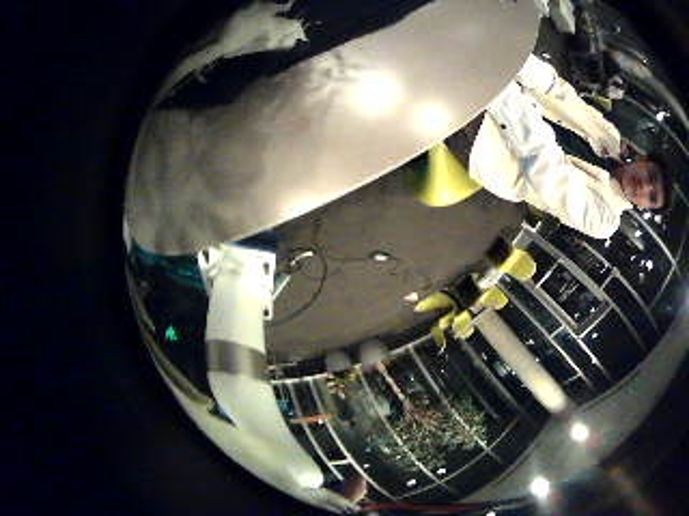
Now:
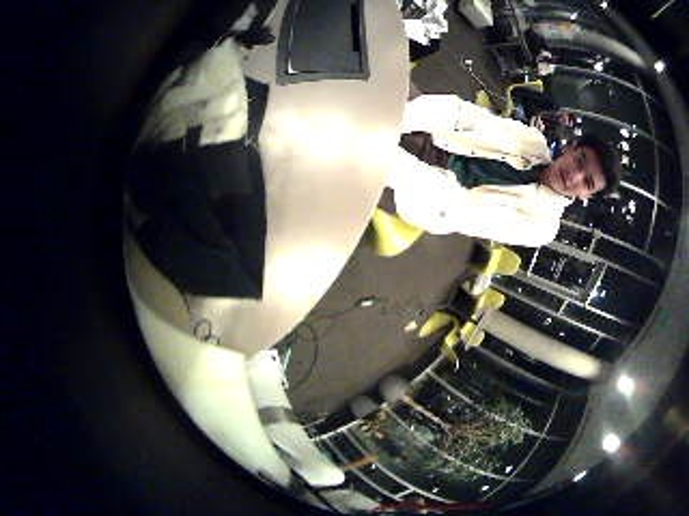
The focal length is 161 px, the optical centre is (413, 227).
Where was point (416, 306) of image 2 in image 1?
[424, 278]
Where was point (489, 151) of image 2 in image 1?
[574, 127]
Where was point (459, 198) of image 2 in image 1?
[553, 148]
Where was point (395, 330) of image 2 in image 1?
[395, 295]
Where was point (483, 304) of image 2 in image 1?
[485, 299]
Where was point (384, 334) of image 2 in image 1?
[385, 295]
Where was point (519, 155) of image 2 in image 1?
[599, 142]
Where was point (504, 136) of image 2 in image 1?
[587, 119]
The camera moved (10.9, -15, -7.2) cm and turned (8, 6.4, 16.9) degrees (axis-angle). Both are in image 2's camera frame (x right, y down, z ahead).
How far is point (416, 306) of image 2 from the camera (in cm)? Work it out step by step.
Same point in image 1: (424, 278)
Lens distortion: small
Corrected for the turn = (424, 278) rotated by (-8, -6.4, -16.9) degrees = (425, 300)
Parallax in x = 425 - 416 = 9 px, too small to triangulate
Depth by eye ≈ 195.3 cm
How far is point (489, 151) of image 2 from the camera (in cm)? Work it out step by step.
Same point in image 1: (574, 127)
Lens distortion: too large to triangulate
Depth by eye ≈ 49.0 cm
